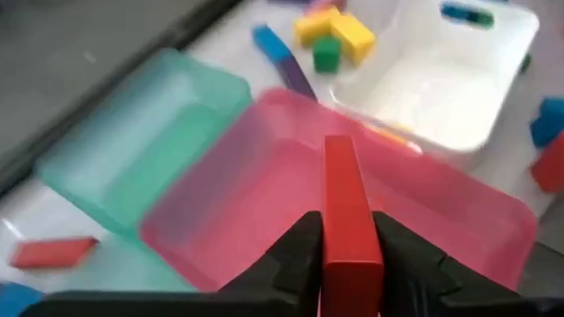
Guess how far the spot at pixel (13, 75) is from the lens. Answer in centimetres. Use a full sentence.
The spot at pixel (13, 75) has a depth from the camera of 191.8 cm.
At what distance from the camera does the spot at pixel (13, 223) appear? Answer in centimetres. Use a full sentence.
From the lens, the spot at pixel (13, 223) is about 37.7 cm away.
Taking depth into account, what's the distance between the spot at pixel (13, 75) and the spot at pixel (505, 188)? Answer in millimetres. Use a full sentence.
A straight line from the spot at pixel (13, 75) to the spot at pixel (505, 188) would be 2369 mm long.
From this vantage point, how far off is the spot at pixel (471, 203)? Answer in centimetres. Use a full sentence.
Seen from the camera, the spot at pixel (471, 203) lies at a depth of 27.1 cm.
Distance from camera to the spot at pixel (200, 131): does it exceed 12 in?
Yes.
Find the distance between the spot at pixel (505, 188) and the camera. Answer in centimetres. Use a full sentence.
Relative to the camera, the spot at pixel (505, 188) sits at a depth of 31.1 cm.
